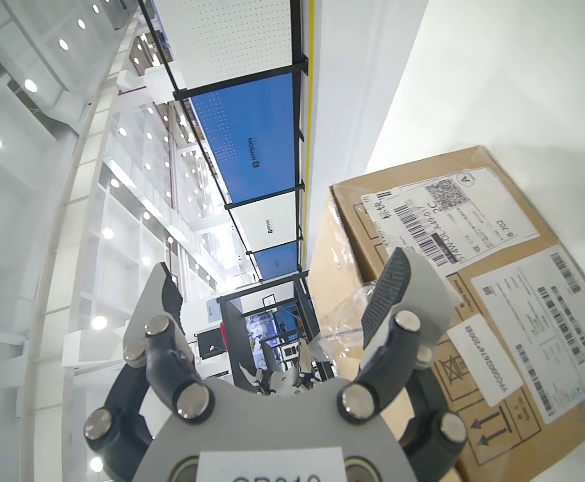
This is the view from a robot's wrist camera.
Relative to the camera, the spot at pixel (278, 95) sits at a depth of 205.6cm.
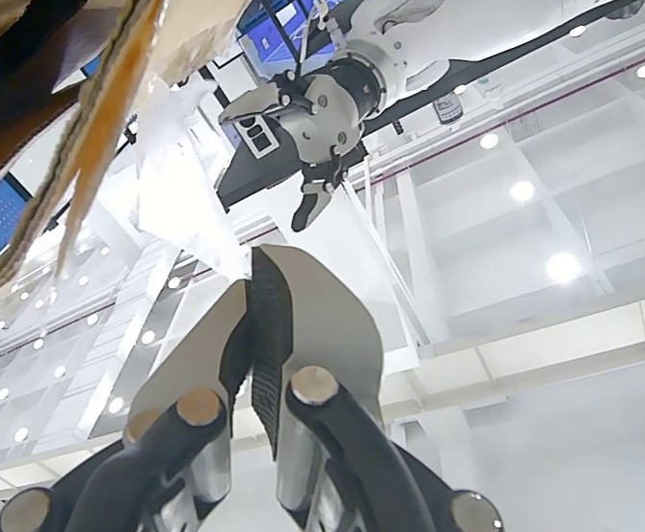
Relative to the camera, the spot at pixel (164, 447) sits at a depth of 7.3cm.
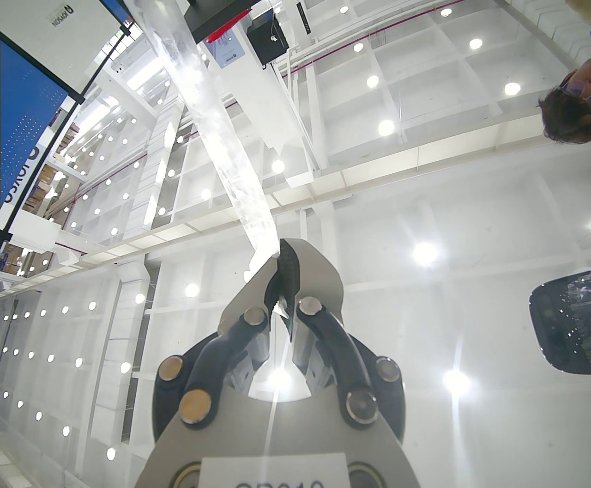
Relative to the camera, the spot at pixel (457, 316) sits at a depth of 258.9cm.
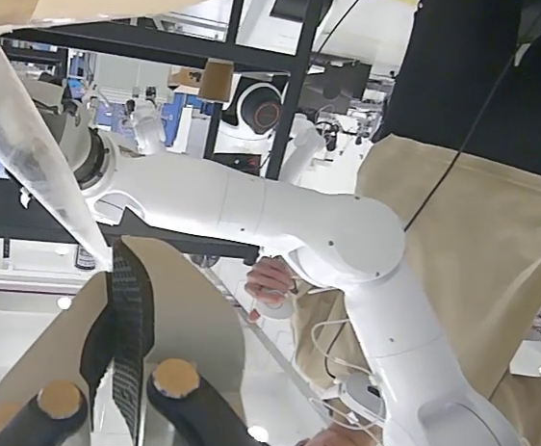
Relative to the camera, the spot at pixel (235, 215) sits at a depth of 50.6cm.
